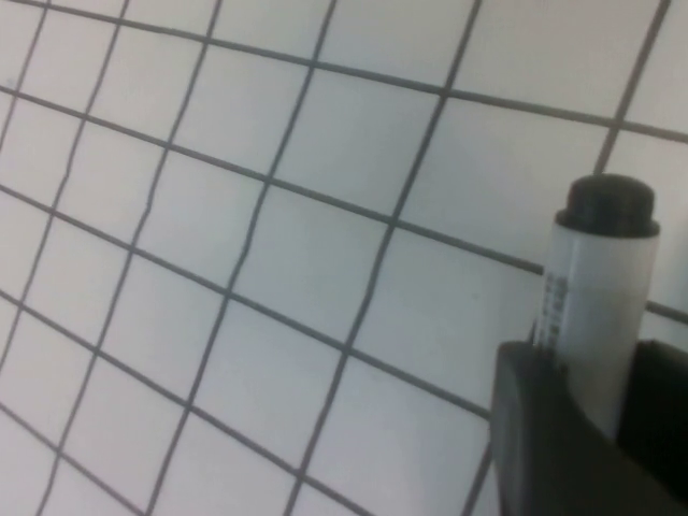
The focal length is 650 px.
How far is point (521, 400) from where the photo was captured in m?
0.087

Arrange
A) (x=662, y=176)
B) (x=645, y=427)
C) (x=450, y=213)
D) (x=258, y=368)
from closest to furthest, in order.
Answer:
(x=645, y=427), (x=662, y=176), (x=450, y=213), (x=258, y=368)

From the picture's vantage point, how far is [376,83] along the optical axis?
200mm

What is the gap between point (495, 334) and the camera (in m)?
0.171

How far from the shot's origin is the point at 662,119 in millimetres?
159

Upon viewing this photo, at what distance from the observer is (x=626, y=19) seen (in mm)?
166

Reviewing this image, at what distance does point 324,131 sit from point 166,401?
0.346 ft

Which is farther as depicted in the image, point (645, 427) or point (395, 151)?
point (395, 151)

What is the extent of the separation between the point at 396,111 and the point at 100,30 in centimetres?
14.1

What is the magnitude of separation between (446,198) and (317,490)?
93 millimetres

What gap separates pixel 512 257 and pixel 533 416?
0.312ft

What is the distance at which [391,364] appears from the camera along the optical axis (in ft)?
0.604

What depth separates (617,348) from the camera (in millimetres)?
113

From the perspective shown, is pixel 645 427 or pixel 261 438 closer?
pixel 645 427

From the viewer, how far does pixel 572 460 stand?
6.8 centimetres

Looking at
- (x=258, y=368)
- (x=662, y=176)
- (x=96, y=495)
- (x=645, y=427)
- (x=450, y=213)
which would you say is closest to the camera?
(x=645, y=427)

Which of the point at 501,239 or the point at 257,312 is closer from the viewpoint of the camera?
the point at 501,239

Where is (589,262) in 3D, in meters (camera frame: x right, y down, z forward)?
(0.043, 0.000, 0.110)

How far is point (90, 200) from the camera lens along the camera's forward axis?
25.4 cm

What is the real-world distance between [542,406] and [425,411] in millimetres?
96

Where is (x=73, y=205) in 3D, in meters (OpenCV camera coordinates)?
(-0.103, -0.024, 0.258)

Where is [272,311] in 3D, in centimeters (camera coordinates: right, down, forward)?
(-2.0, 1.5, 20.6)
